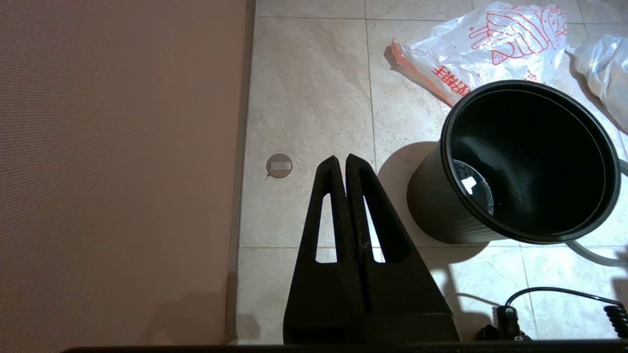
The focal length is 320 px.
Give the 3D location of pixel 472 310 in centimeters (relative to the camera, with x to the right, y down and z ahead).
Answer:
(33.0, 26.4, 66.2)

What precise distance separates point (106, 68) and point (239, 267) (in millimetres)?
495

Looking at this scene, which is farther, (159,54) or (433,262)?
(433,262)

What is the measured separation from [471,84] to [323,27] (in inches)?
15.92

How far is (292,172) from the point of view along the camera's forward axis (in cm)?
74.1

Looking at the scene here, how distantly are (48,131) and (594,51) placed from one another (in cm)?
108.7

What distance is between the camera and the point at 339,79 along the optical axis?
81.7 cm

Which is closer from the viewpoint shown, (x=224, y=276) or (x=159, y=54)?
(x=159, y=54)

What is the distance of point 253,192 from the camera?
0.724 meters

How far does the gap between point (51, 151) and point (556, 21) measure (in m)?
0.924

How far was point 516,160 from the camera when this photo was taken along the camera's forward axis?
24.95 inches

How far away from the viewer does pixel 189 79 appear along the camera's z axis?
43.8 centimetres

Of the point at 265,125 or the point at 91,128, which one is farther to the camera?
the point at 265,125

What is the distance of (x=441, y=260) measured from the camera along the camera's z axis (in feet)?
2.267

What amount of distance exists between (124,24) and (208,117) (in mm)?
228

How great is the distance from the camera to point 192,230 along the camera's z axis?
0.446 m

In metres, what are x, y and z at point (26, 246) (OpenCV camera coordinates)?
(-0.164, 0.036, 0.184)

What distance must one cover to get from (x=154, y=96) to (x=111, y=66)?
0.073m

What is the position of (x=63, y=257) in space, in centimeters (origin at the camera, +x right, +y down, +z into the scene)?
(-16.4, 4.9, 21.2)

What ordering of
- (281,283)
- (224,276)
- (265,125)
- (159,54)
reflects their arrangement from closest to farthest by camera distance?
(159,54) → (224,276) → (281,283) → (265,125)

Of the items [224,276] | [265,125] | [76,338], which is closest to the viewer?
[76,338]

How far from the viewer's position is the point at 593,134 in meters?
0.479

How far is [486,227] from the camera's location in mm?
452
